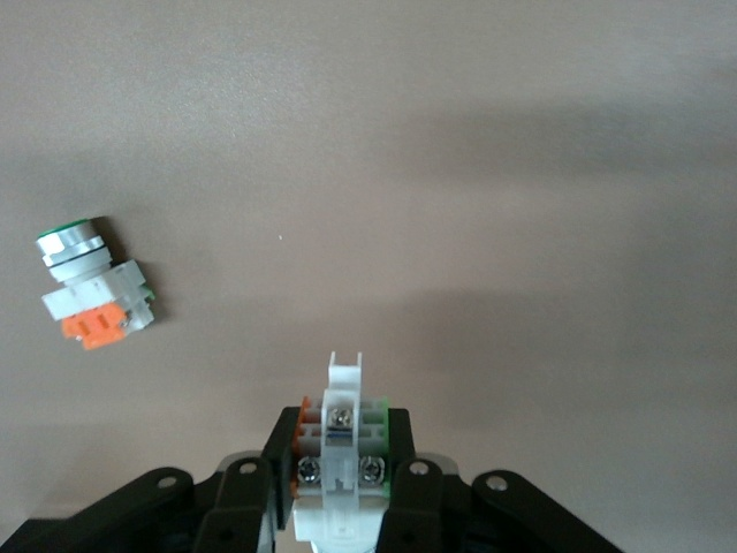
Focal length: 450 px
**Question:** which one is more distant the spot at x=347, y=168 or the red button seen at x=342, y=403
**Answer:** spot at x=347, y=168

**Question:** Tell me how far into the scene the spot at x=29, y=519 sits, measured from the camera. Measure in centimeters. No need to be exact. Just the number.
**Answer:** 31

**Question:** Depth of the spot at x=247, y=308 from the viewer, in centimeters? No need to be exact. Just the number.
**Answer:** 25

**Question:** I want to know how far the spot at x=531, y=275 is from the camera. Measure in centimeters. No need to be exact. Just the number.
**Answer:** 23

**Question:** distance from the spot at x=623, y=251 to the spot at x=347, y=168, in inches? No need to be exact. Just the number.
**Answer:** 6

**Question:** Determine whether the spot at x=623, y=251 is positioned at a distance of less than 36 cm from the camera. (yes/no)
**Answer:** Yes.

